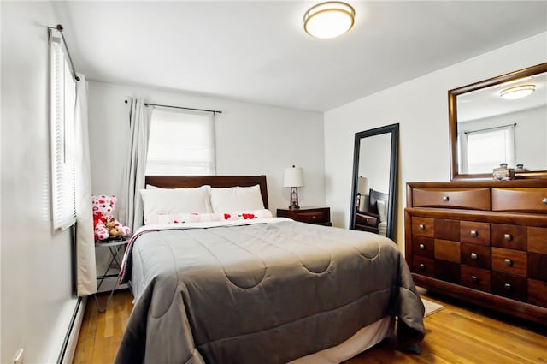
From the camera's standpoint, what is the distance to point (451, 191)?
260 cm

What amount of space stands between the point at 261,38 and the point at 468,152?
2306mm

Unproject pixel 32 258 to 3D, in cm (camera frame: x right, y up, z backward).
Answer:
(-106, -33, -124)

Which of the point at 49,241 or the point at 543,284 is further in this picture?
the point at 543,284

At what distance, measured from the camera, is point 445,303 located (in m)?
2.62

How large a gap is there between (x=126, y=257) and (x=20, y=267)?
1.23 meters

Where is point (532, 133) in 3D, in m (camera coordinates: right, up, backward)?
(2.25, 0.42, -2.46)

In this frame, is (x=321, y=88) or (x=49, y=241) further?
(x=321, y=88)

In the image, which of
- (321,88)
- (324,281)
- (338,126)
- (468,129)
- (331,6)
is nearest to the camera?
(324,281)

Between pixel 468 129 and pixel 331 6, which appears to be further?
pixel 468 129

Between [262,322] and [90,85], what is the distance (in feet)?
10.6

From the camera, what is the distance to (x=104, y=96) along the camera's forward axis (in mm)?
3254

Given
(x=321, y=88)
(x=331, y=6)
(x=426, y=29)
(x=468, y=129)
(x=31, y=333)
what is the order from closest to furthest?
1. (x=31, y=333)
2. (x=331, y=6)
3. (x=426, y=29)
4. (x=468, y=129)
5. (x=321, y=88)

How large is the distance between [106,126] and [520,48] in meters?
4.18

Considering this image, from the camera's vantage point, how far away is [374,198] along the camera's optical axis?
379 cm

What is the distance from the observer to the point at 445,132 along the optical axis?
119 inches

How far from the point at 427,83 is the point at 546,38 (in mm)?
997

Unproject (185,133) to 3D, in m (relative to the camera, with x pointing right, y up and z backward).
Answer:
(-1.15, 0.63, -3.68)

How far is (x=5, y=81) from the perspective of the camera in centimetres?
100

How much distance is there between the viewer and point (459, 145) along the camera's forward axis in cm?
291

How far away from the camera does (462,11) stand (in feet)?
6.77

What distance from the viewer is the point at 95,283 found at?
2.50m

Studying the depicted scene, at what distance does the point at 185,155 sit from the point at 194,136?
0.93 ft
